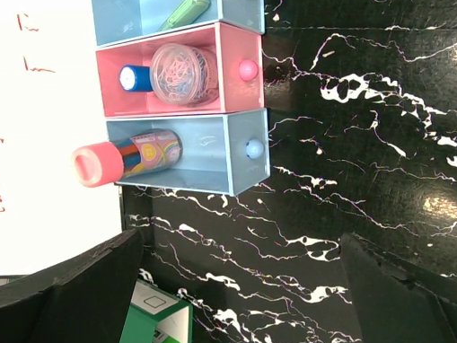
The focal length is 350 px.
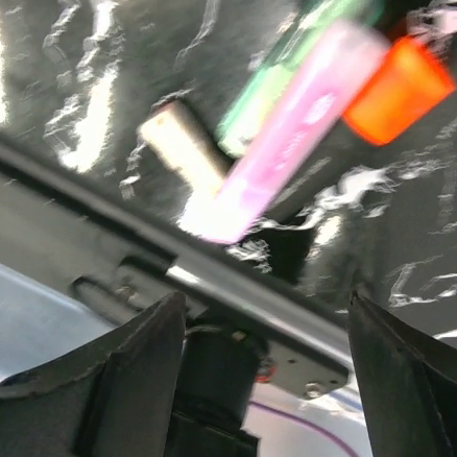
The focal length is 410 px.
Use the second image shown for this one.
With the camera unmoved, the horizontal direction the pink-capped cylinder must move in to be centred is left.
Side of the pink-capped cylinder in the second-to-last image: left.
